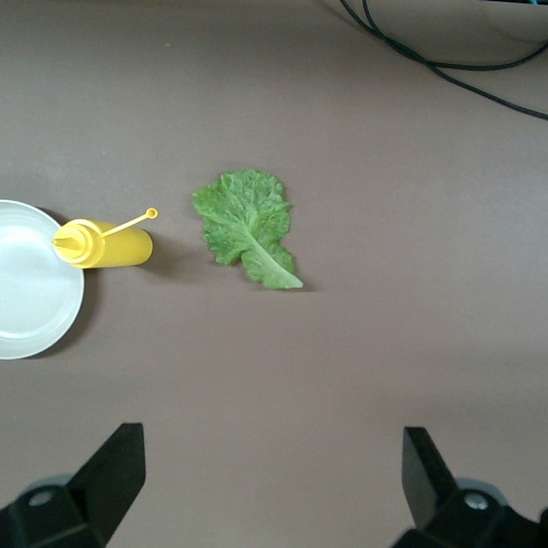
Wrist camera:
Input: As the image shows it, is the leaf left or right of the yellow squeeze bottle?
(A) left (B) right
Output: B
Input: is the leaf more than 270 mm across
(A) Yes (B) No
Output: B
